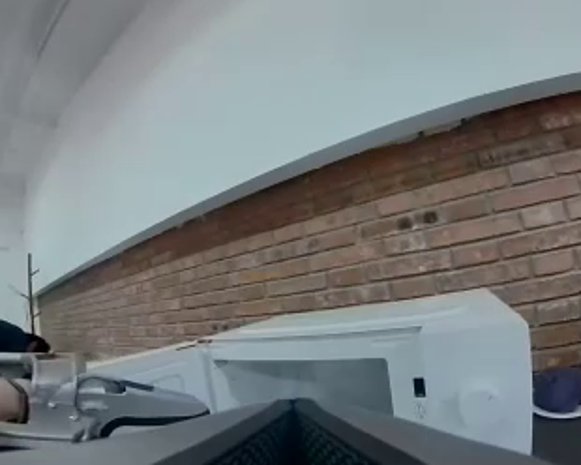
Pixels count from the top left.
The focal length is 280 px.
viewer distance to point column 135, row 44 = 1.49 m.
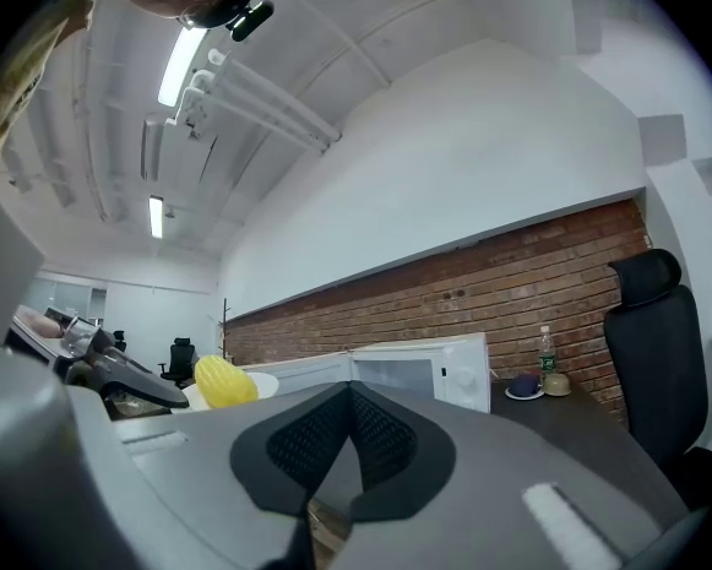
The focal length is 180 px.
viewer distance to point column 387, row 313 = 1.10 m.
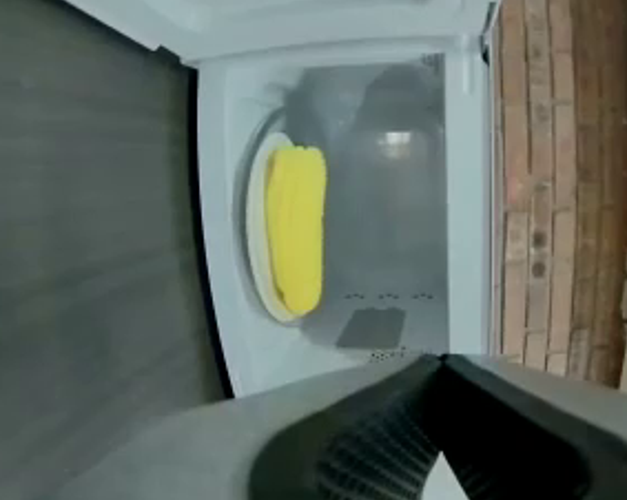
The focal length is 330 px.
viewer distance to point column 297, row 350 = 0.36 m.
